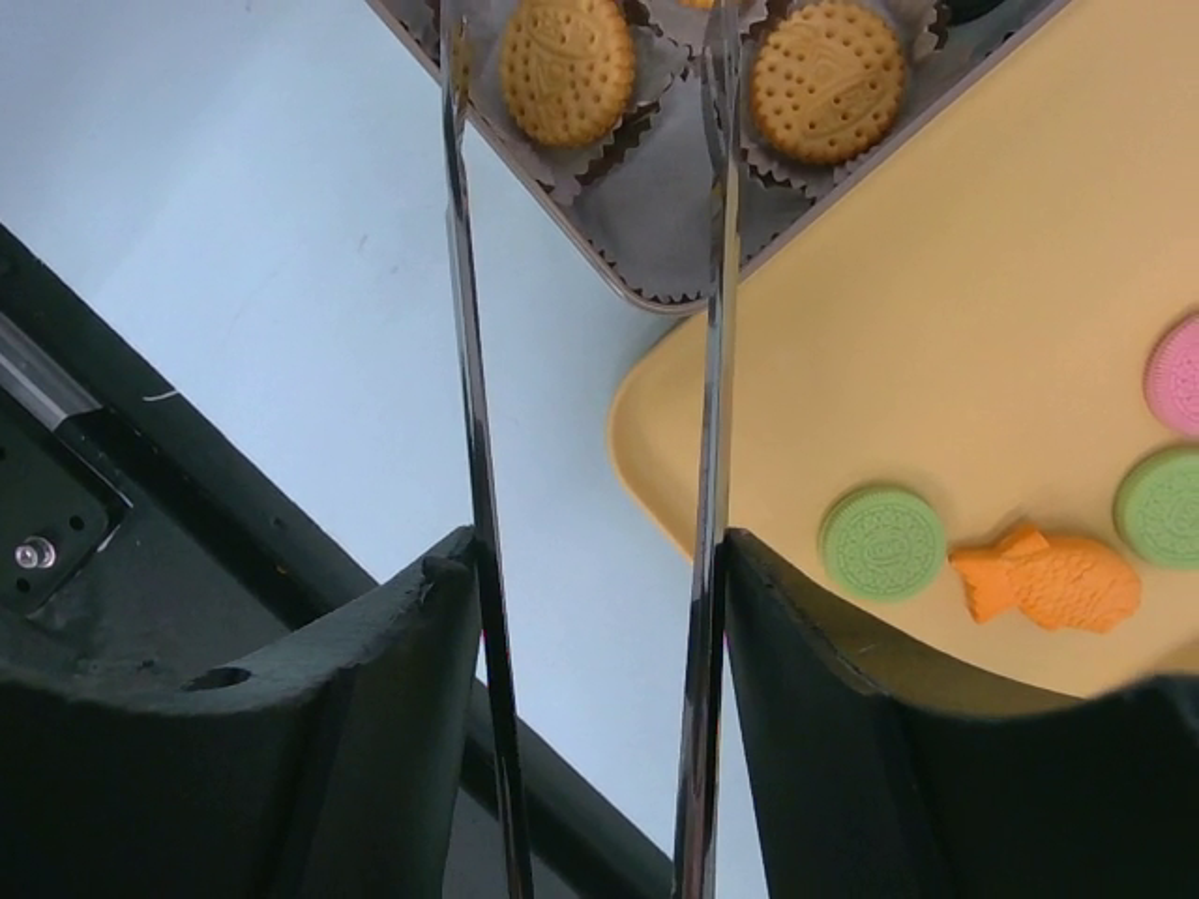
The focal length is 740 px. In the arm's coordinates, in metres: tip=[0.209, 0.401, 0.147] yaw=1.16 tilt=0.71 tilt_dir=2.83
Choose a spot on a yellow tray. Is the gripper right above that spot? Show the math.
Yellow tray: at (947, 341)
Where the gripper would land: (636, 438)
Error right in the image ≈ 0.111 m
Error up in the image ≈ 0.034 m
Image right, in the arm's axes = (cos(yaw), sin(yaw)) = (cos(1.16), sin(1.16)) = (0.399, 0.917)
Image up, in the arm's axes = (-sin(yaw), cos(yaw)) = (-0.917, 0.399)
Move = error right · image right + error up · image up = 0.111 · (0.399, 0.917) + 0.034 · (-0.917, 0.399) = (0.013, 0.115) m
Target = tip + move = (0.209, 0.401) + (0.013, 0.115) = (0.222, 0.516) m
Length of the move = √(0.013² + 0.115²) = 0.116 m
Lined up (within 0.02 m)? 0.116 ≥ 0.02, so no
